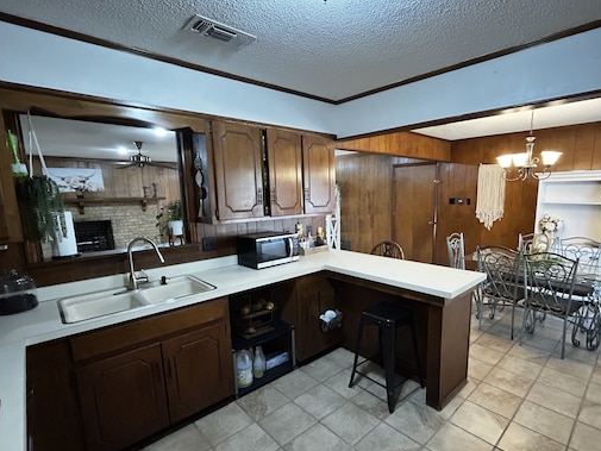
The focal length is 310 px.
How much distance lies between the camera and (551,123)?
12.1ft

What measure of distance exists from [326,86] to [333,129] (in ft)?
1.84

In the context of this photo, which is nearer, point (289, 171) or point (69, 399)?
point (69, 399)

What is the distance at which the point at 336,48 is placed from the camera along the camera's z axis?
198 centimetres

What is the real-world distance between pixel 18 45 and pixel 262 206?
159cm

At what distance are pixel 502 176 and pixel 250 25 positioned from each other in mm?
4230

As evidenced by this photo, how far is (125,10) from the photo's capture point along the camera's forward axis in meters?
1.67

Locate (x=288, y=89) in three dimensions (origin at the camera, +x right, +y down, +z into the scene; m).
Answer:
(-0.08, -1.16, 2.79)

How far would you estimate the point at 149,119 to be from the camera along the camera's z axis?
2208mm

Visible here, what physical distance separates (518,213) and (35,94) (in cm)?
527

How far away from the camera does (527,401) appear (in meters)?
1.98

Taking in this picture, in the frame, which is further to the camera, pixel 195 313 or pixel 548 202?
pixel 548 202

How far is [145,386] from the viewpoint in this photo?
1857mm

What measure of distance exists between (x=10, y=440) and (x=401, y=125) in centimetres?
275

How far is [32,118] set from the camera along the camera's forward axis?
1.97m

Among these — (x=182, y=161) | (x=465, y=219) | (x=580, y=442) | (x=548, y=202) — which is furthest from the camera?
(x=465, y=219)

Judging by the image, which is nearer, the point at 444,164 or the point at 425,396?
the point at 425,396

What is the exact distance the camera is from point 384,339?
6.95ft

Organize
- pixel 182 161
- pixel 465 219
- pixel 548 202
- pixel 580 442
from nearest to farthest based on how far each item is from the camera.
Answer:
1. pixel 580 442
2. pixel 182 161
3. pixel 548 202
4. pixel 465 219

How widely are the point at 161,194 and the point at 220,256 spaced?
0.66 metres

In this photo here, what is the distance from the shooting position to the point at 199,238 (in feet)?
8.49

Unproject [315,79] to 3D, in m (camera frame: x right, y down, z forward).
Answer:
(0.14, -1.14, 2.52)

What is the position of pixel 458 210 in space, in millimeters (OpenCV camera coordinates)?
(2700, -250, 5014)
